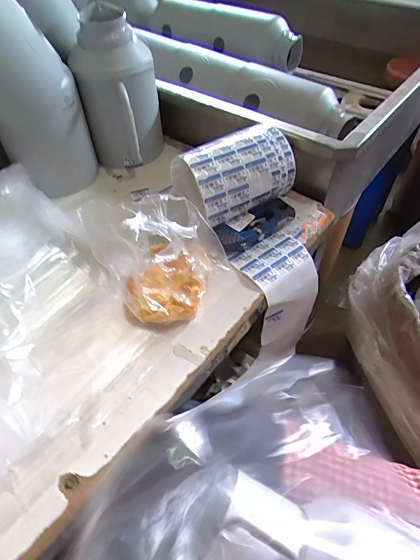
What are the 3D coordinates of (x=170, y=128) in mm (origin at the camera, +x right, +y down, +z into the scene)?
(-76, -290, 710)

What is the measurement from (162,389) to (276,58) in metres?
0.79

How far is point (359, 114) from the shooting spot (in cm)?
79.1

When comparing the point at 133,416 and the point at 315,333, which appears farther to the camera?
the point at 315,333

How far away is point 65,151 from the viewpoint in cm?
57.1

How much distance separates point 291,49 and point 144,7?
45.5 cm

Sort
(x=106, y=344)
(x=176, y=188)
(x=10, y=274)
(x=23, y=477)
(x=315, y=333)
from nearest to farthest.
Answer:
(x=23, y=477) < (x=106, y=344) < (x=10, y=274) < (x=176, y=188) < (x=315, y=333)

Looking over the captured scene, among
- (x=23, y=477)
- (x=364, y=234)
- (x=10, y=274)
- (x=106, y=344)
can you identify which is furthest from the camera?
(x=364, y=234)

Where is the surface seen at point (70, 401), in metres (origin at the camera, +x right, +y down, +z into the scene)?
(-0.146, 0.127, 0.386)

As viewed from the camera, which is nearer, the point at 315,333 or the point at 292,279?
the point at 292,279

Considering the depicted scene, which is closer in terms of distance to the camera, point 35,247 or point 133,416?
point 133,416

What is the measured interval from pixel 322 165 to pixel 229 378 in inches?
25.11

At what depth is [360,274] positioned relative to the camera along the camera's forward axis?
2.404 ft

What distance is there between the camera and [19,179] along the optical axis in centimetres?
55.2

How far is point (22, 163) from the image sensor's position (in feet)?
1.87

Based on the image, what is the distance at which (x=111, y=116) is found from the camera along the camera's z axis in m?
0.59

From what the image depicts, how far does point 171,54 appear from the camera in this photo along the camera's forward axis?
758 mm

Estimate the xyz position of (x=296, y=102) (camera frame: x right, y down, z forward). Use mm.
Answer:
(158, -322, 672)

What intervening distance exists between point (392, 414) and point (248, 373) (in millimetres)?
347

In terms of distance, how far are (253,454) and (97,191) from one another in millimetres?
493

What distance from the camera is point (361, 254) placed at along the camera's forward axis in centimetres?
153.1

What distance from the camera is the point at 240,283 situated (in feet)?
1.63

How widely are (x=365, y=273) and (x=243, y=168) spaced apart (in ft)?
1.23
